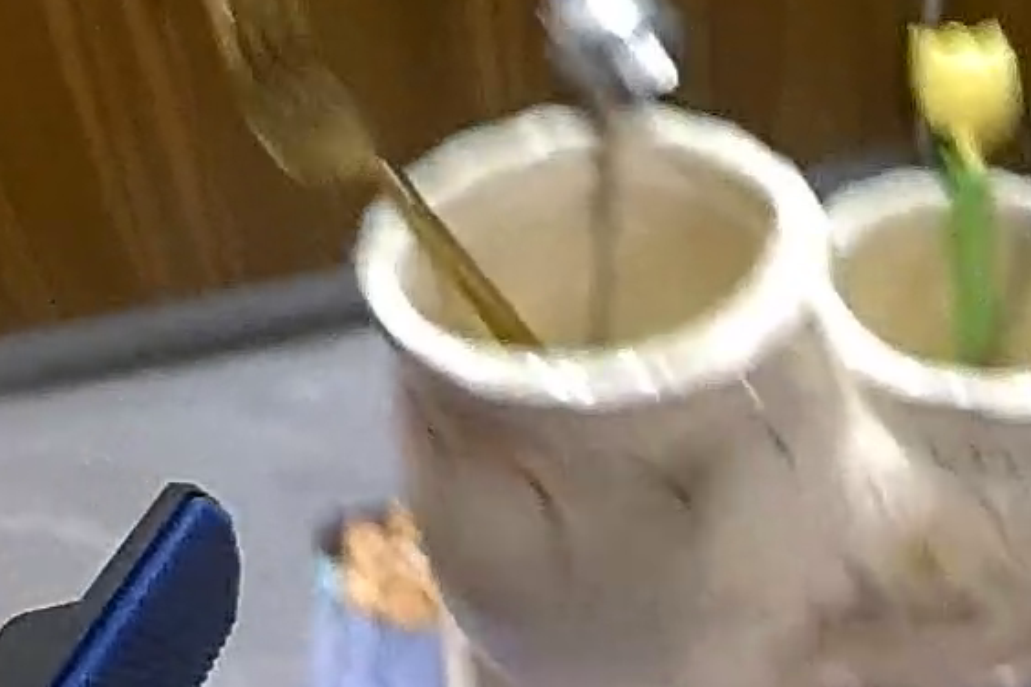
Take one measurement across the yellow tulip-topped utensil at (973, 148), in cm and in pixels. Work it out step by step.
Real span ~ 8.3 cm
Edge pixels: (958, 24), (999, 350)
Span in the image = sqrt((999 - 958)**2 + (350 - 24)**2) = 329 px
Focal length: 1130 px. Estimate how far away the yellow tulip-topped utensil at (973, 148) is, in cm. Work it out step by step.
Depth = focal length * real span / span in the image = 1130 * 8.3 / 329 = 28.5 cm
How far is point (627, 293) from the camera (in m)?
0.246
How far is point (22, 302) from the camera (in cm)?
105.5
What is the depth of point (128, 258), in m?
1.069
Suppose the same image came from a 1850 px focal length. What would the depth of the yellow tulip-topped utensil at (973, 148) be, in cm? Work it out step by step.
Depth = focal length * real span / span in the image = 1850 * 8.3 / 329 = 46.7 cm
